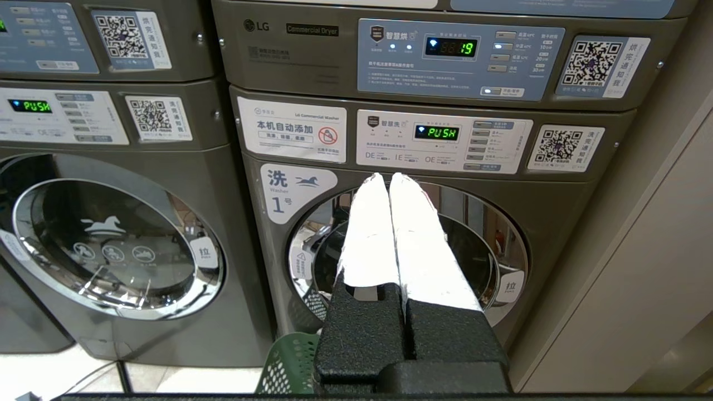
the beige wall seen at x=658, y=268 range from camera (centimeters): 73.3
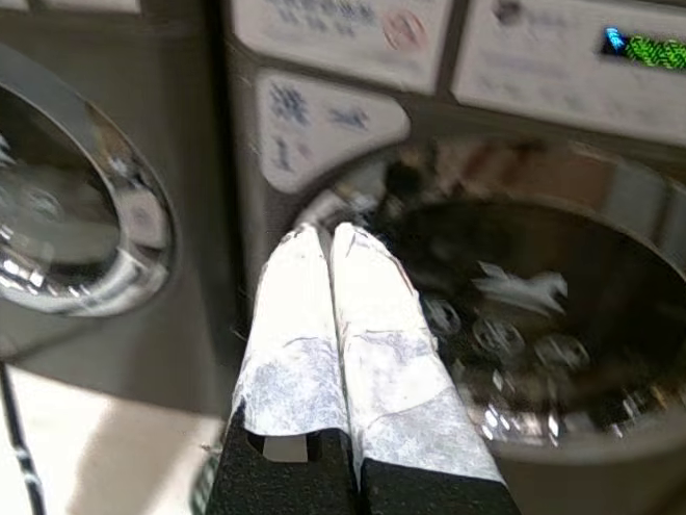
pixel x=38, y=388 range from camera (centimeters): 132.0
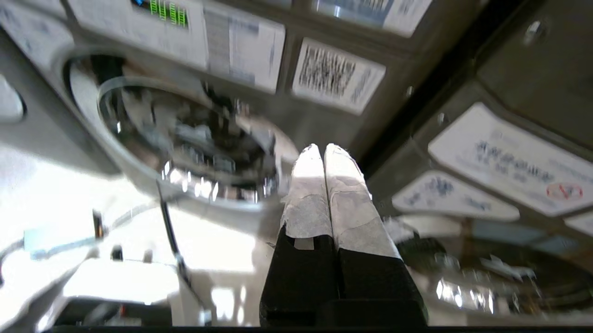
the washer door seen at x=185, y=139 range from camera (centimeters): 65.5
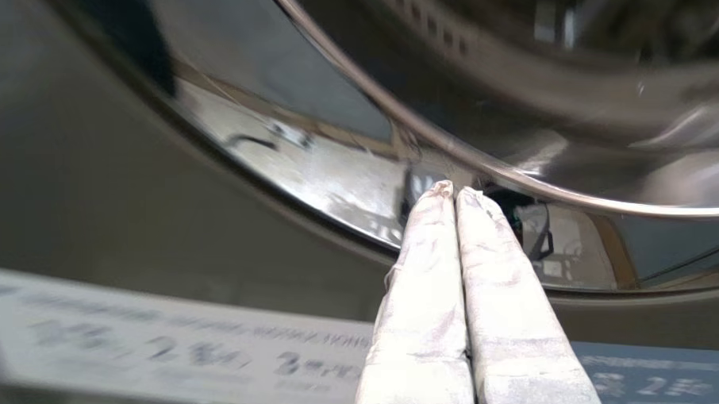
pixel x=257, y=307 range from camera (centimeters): 27.2
